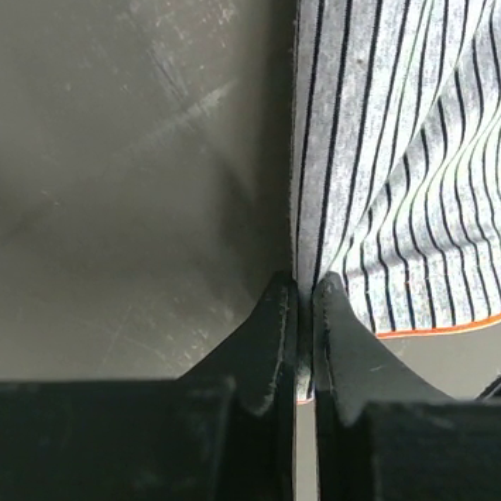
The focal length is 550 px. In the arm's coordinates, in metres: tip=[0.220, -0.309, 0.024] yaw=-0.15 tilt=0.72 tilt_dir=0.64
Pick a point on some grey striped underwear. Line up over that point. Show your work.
Grey striped underwear: pixel (489, 17)
Where the gripper would land: (284, 267)
Gap right in the picture: about 0.064 m
Gap up in the picture: about 0.067 m
Picture right, in the arm's axes = (cos(yaw), sin(yaw)) = (cos(-0.15), sin(-0.15)) = (0.989, -0.149)
Picture up, in the arm's axes = (-sin(yaw), cos(yaw)) = (0.149, 0.989)
Move = gap right * picture right + gap up * picture up = 0.064 * (0.989, -0.149) + 0.067 * (0.149, 0.989) = (0.073, 0.057) m
Target = tip + move = (0.220, -0.309) + (0.073, 0.057) = (0.293, -0.252) m
Distance to move = sqrt(0.073^2 + 0.057^2) = 0.093 m
Lined up already (within 0.02 m)? 0.093 >= 0.02, so no
